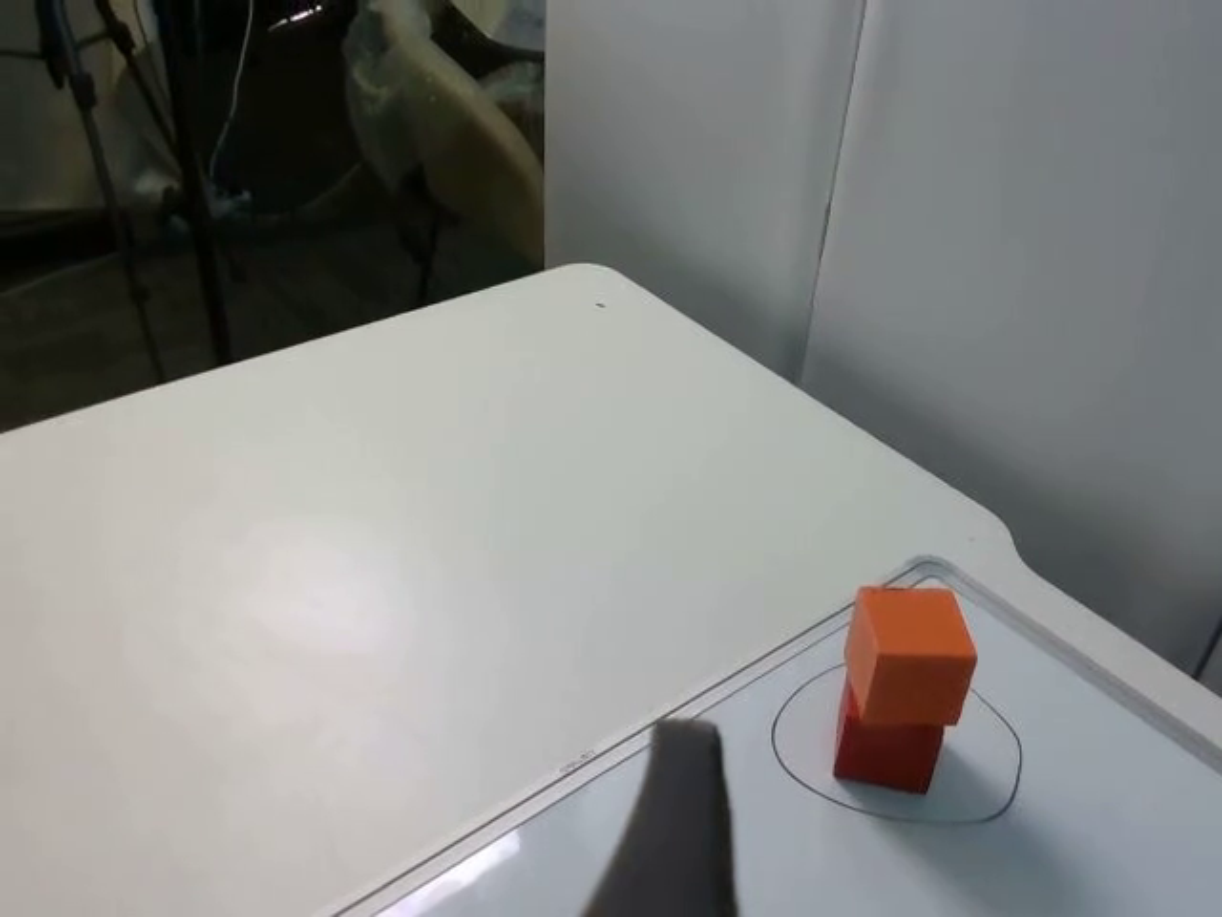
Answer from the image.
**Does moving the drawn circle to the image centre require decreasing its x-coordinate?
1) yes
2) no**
1

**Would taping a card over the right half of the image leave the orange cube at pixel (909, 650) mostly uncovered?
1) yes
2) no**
2

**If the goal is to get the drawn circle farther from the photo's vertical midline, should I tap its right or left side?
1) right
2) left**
2

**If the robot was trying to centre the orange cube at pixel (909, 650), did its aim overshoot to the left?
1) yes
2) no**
1

